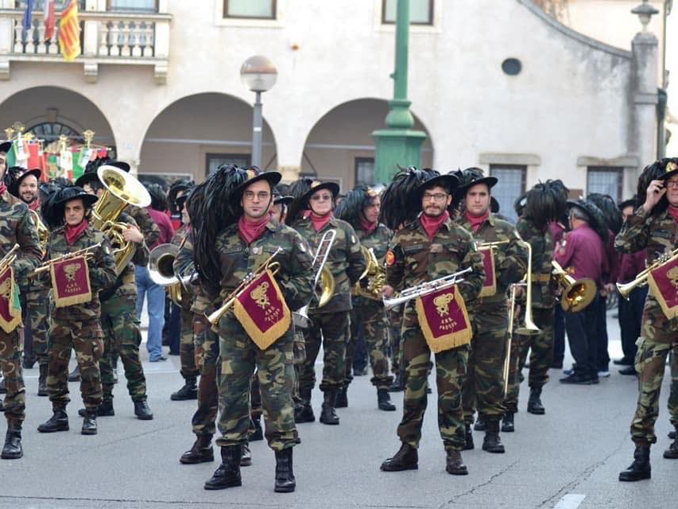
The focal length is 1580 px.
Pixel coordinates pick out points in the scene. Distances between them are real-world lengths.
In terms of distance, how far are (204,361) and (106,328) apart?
2.39 metres

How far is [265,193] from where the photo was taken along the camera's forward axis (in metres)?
9.40

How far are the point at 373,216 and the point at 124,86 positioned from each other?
19.5m

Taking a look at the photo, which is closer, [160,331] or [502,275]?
[502,275]

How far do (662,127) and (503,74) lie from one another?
514 cm

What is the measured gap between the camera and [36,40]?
3222 centimetres

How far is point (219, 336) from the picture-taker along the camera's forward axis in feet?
30.9

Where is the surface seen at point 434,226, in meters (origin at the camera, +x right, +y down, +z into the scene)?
(0.62, -0.18, 10.19)

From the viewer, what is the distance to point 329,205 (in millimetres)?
12695

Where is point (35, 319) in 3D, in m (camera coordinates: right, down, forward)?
(-2.77, 0.59, 14.36)

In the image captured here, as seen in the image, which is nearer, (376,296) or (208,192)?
(208,192)

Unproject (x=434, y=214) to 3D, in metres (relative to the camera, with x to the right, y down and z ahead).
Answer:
(0.61, -0.26, 10.16)

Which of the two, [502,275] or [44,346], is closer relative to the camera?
[502,275]

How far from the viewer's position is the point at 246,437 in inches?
371

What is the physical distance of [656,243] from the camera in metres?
10.1

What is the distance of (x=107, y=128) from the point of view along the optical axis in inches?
1344

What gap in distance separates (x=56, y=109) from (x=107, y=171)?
878 inches

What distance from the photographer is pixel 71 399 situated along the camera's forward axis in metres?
13.6

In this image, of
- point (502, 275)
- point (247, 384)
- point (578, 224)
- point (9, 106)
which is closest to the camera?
point (247, 384)

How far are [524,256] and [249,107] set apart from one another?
23.1m

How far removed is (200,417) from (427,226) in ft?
6.34

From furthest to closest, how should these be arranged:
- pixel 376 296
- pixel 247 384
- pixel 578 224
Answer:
pixel 578 224
pixel 376 296
pixel 247 384

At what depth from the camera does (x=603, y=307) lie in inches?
671
